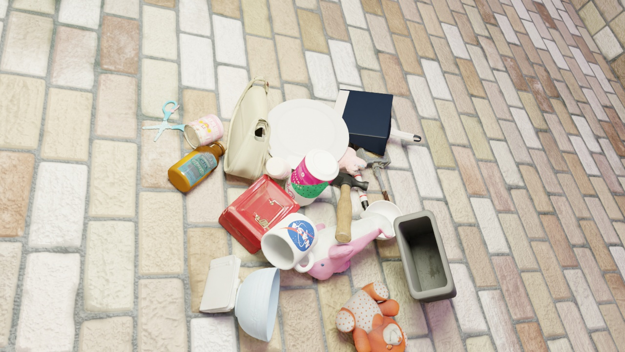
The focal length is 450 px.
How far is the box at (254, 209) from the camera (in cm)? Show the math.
Opposite edges: (281, 186), (232, 236)
Physical size ≈ 16.4 cm
Apparent size = √((281 − 232)² + (236 − 186)²) = 70 px
Depth = focal length × physical size / apparent size = 450 × 16.4 / 70 = 105.4 cm
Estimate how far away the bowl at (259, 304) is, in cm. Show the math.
Opposite edges: (271, 267), (259, 339)
Physical size ≈ 15.1 cm
Apparent size = √((271 − 259)² + (339 − 267)²) = 73 px
Depth = focal length × physical size / apparent size = 450 × 15.1 / 73 = 93.1 cm
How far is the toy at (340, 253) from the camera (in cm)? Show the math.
Opposite edges: (298, 271), (378, 213)
Physical size ≈ 23.8 cm
Apparent size = √((378 − 298)² + (271 − 213)²) = 99 px
Depth = focal length × physical size / apparent size = 450 × 23.8 / 99 = 108.2 cm
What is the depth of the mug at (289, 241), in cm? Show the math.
Opposite edges: (267, 260), (313, 223)
Physical size ≈ 12.8 cm
Apparent size = √((313 − 267)² + (260 − 223)²) = 59 px
Depth = focal length × physical size / apparent size = 450 × 12.8 / 59 = 97.6 cm
